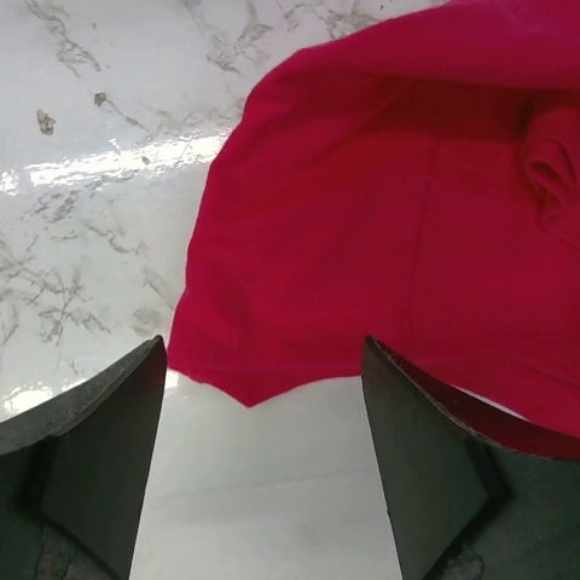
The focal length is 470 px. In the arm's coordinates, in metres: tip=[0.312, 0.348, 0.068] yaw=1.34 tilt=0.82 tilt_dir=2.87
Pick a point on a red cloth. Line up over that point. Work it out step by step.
Red cloth: pixel (433, 186)
Spot straight below the gripper: (259, 335)
Gap right in the image ≈ 0.072 m
Gap up in the image ≈ 0.061 m
Image right, in the arm's axes = (cos(yaw), sin(yaw)) = (cos(1.34), sin(1.34)) = (0.229, 0.973)
Image up, in the arm's axes = (-sin(yaw), cos(yaw)) = (-0.973, 0.229)
Move = gap right × image right + gap up × image up = 0.072 × (0.229, 0.973) + 0.061 × (-0.973, 0.229) = (-0.043, 0.084) m
New position = tip + move = (0.312, 0.348) + (-0.043, 0.084) = (0.269, 0.432) m
Length of the move = √((-0.043)² + 0.084²) = 0.094 m
Lined up already (within 0.02 m)? 0.094 ≥ 0.02, so no
